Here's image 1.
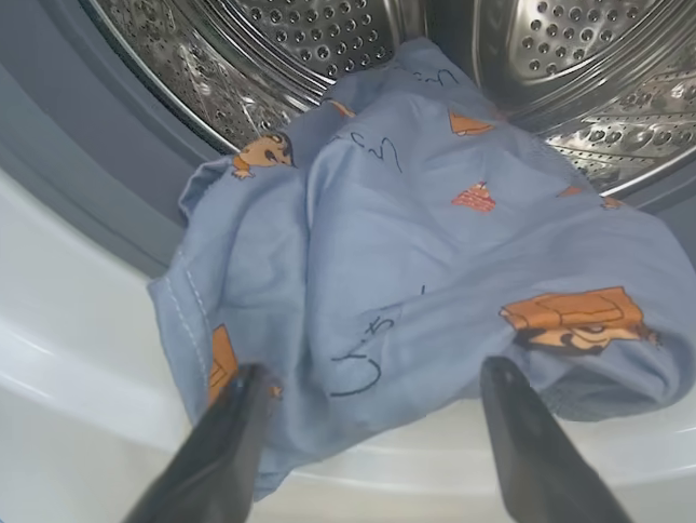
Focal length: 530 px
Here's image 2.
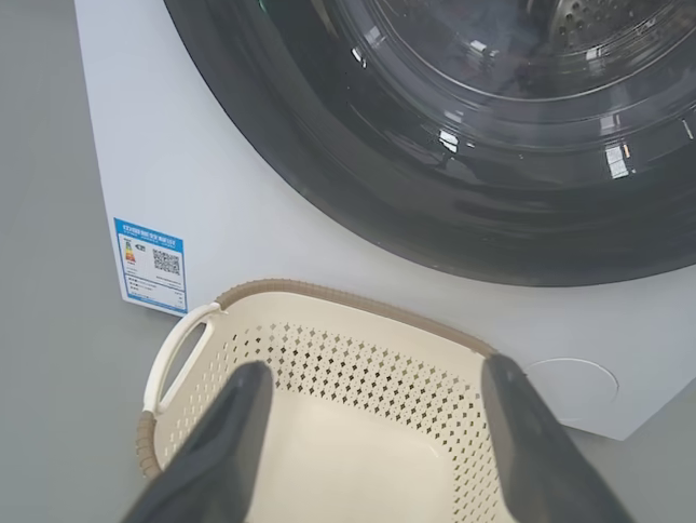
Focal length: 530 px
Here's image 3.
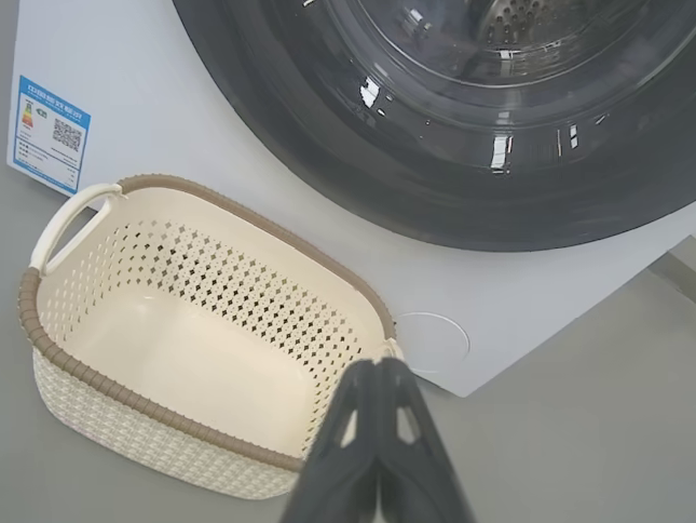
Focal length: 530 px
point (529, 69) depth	40.2 cm
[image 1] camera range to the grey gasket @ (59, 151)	15.5 cm
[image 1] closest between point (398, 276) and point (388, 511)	point (398, 276)
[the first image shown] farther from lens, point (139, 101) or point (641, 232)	point (139, 101)
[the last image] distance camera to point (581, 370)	85.7 cm
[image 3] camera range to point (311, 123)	41.0 cm
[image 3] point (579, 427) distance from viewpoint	76.1 cm
